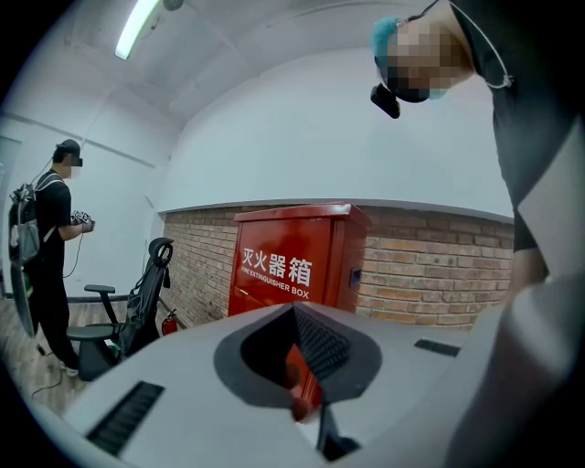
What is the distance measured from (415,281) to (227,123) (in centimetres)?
178.5

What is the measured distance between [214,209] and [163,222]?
1.423m

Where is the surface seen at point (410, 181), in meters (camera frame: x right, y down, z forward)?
(0.491, -0.216, 0.443)

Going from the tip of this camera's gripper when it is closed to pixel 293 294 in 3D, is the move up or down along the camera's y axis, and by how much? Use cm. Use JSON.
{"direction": "down", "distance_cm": 6.1}

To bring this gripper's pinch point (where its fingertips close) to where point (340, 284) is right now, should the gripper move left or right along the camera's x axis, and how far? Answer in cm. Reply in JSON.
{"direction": "right", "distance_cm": 6.8}

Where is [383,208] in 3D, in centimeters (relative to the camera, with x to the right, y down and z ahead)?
(45.4, -12.4, 60.4)

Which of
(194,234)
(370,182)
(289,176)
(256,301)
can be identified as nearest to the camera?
(256,301)

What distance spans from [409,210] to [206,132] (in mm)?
1927

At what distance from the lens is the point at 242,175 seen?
2.684 feet

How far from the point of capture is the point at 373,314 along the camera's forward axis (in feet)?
1.843

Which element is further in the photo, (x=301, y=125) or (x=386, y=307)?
(x=301, y=125)

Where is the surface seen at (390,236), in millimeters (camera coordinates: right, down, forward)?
(475, 12, 579)

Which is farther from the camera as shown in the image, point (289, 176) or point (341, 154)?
point (289, 176)

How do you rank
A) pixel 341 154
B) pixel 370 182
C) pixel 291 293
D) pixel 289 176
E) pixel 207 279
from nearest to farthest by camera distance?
pixel 291 293
pixel 370 182
pixel 341 154
pixel 289 176
pixel 207 279

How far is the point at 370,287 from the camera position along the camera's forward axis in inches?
23.23

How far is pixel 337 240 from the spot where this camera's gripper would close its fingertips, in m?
0.124

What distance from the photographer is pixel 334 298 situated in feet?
0.652

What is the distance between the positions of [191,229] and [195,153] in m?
0.843

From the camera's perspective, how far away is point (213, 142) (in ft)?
3.445

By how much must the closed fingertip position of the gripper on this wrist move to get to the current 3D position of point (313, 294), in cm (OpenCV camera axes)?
(2.8, 5.0, 10.9)

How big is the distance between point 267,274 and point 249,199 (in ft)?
1.922

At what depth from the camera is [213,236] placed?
1.095 meters

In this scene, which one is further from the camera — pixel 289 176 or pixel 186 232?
pixel 186 232

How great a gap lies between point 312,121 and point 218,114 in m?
1.250

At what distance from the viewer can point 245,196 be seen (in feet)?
2.576

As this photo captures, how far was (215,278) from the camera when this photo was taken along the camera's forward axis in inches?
40.15

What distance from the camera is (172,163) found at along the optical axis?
1.520m
